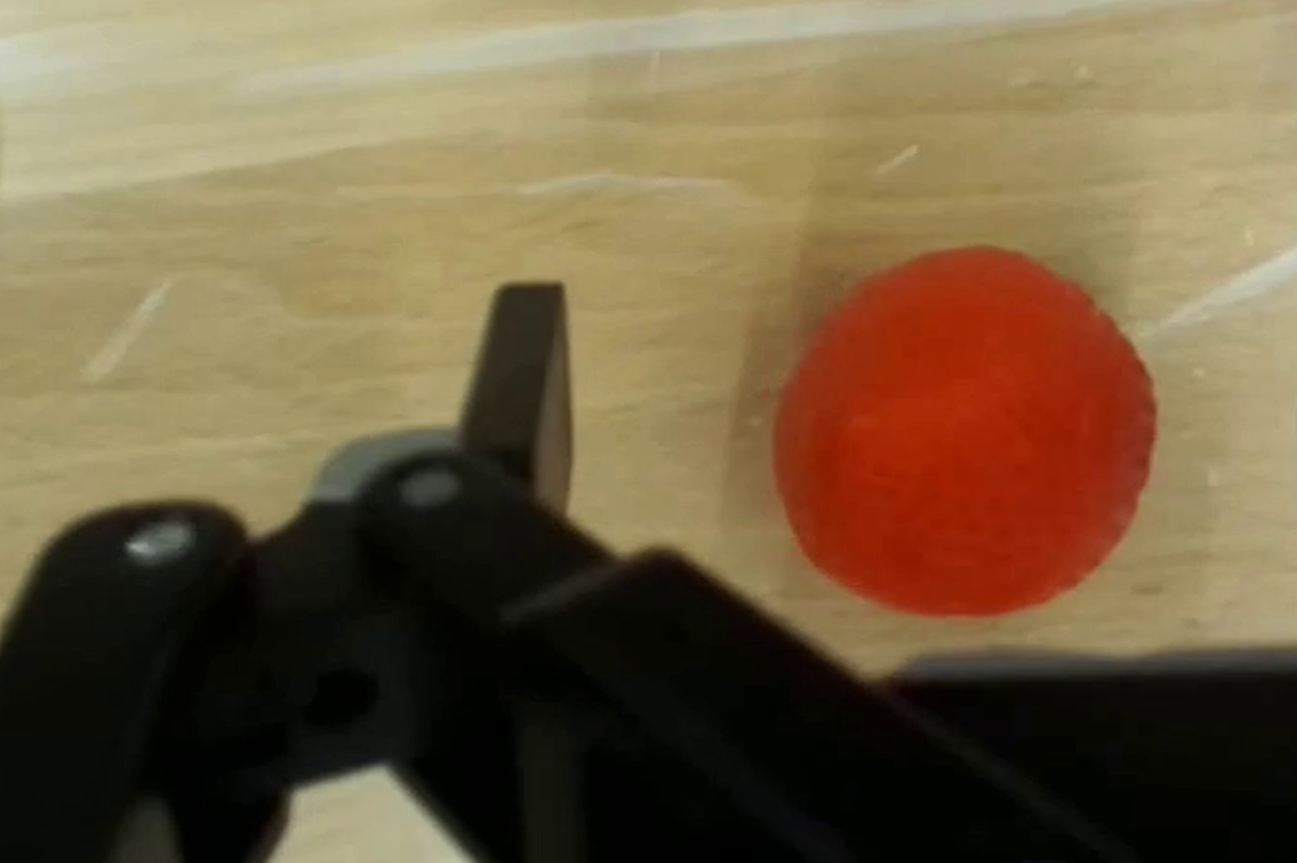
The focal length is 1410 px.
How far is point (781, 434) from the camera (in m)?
0.16
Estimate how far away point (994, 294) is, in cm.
15.6
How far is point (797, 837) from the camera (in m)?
0.07
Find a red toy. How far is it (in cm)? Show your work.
Pixel: (962, 430)
Edge pixels: (875, 603), (1058, 272)
Span in pixels = √((1058 − 875)² + (603 − 272)²) = 378 px
Actual span ≈ 4.3 cm
Distance from the camera = focal length × actual span / span in pixels = 1410 × 4.3 / 378 = 16.0 cm
